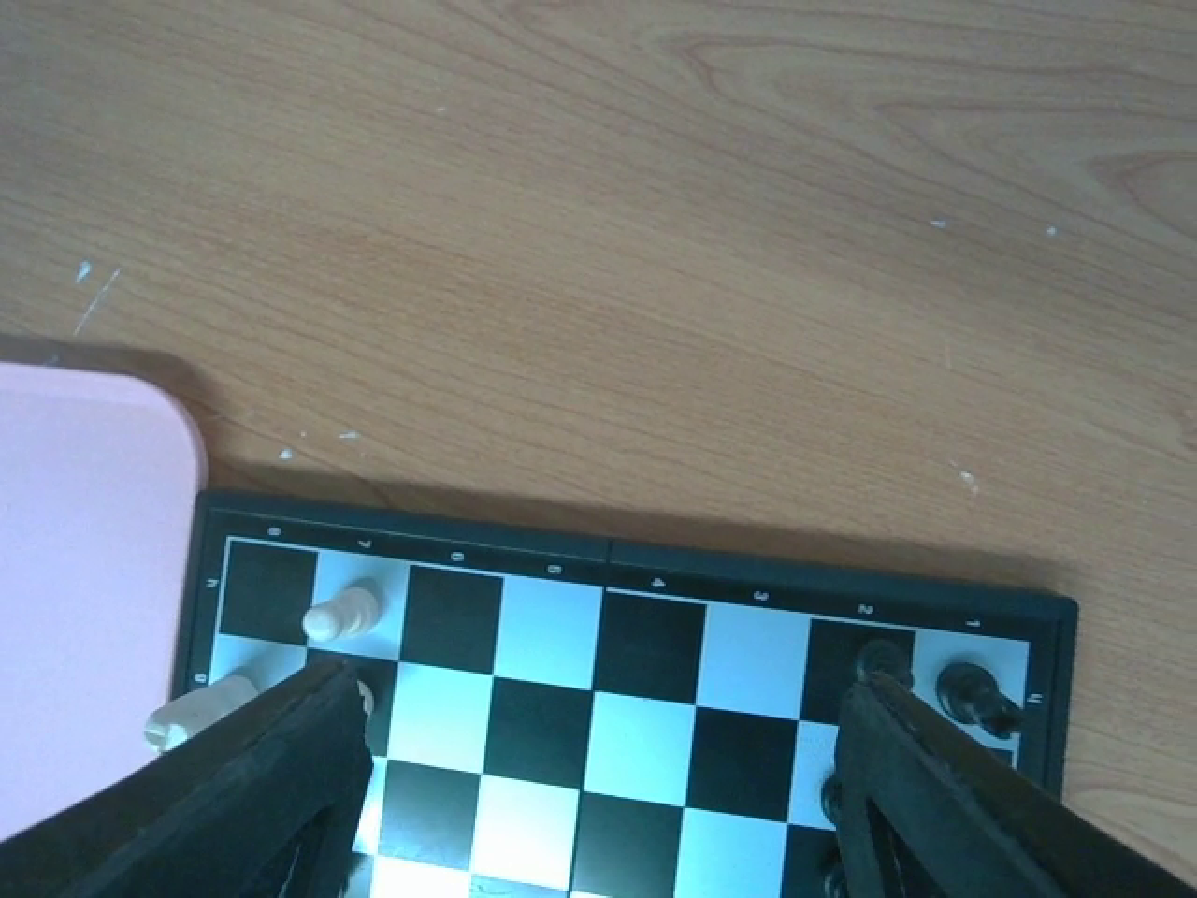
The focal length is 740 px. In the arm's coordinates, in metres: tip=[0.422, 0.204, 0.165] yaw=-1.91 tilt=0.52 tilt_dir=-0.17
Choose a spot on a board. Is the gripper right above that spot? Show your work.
Board: pixel (605, 715)
Going straight down, the gripper lands at: (651, 581)
Error right in the picture: about -0.015 m
Error up in the picture: about -0.042 m
Picture right, in the arm's axes = (cos(yaw), sin(yaw)) = (cos(-1.91), sin(-1.91)) = (-0.333, -0.943)
Picture up, in the arm's axes = (-sin(yaw), cos(yaw)) = (0.943, -0.333)
Move = error right * picture right + error up * picture up = -0.015 * (-0.333, -0.943) + (-0.042) * (0.943, -0.333) = (-0.035, 0.028) m
Goal = tip + move = (0.422, 0.204) + (-0.035, 0.028) = (0.387, 0.232) m
Length of the move = sqrt((-0.035)^2 + 0.028^2) = 0.045 m
Lined up (within 0.02 m)? 0.045 >= 0.02, so no
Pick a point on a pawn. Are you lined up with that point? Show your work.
Pawn: pixel (350, 612)
Going straight down, the gripper lands at: (651, 581)
Error right in the picture: about -0.092 m
Error up in the picture: about -0.010 m
Picture right, in the arm's axes = (cos(yaw), sin(yaw)) = (cos(-1.91), sin(-1.91)) = (-0.333, -0.943)
Picture up, in the arm's axes = (-sin(yaw), cos(yaw)) = (0.943, -0.333)
Move = error right * picture right + error up * picture up = -0.092 * (-0.333, -0.943) + (-0.010) * (0.943, -0.333) = (0.021, 0.090) m
Goal = tip + move = (0.422, 0.204) + (0.021, 0.090) = (0.443, 0.294) m
Length of the move = sqrt(0.021^2 + 0.090^2) = 0.092 m
Lined up (within 0.02 m)? 0.092 >= 0.02, so no
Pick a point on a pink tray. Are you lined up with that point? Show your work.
Pink tray: pixel (101, 453)
Going straight down, the gripper lands at: (651, 581)
Error right in the picture: about -0.201 m
Error up in the picture: about 0.040 m
Picture right, in the arm's axes = (cos(yaw), sin(yaw)) = (cos(-1.91), sin(-1.91)) = (-0.333, -0.943)
Picture up, in the arm's axes = (-sin(yaw), cos(yaw)) = (0.943, -0.333)
Move = error right * picture right + error up * picture up = -0.201 * (-0.333, -0.943) + 0.040 * (0.943, -0.333) = (0.105, 0.176) m
Goal = tip + move = (0.422, 0.204) + (0.105, 0.176) = (0.527, 0.380) m
Length of the move = sqrt(0.105^2 + 0.176^2) = 0.205 m
Lined up (within 0.02 m)? 0.205 >= 0.02, so no
